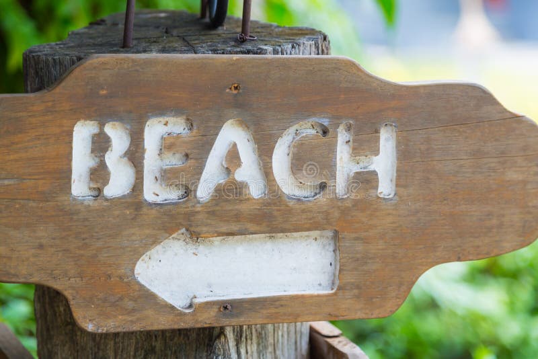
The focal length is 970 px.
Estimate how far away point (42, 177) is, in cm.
75.4
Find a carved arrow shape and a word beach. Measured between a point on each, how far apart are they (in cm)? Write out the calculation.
Carved arrow shape: at (239, 265), depth ≈ 80.2 cm
Word beach: at (216, 160), depth ≈ 77.9 cm
Offset in the image plane ≈ 8.8 cm
Depth offset = 80.2 - 77.9 = 2.3 cm
Straight-line distance = sqrt(offset in the image plane^2 + depth offset^2) = sqrt(8.8^2 + 2.3^2) = 9.1 cm
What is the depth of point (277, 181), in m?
0.79
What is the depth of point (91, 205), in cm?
76.5
